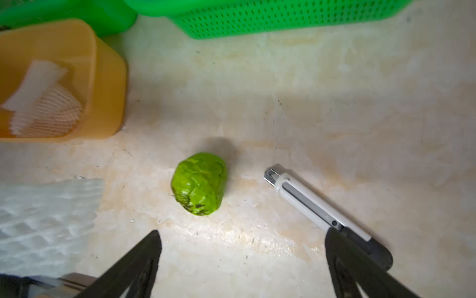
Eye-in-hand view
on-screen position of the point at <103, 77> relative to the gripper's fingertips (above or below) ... Above
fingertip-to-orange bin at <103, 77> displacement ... Left: 20 centimetres, up: 6 centimetres, forward: 19 centimetres
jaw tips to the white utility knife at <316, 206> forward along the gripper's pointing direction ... 9 centimetres
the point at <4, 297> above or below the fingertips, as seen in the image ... Below
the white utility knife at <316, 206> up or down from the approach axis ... Down
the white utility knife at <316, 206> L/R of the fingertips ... Right
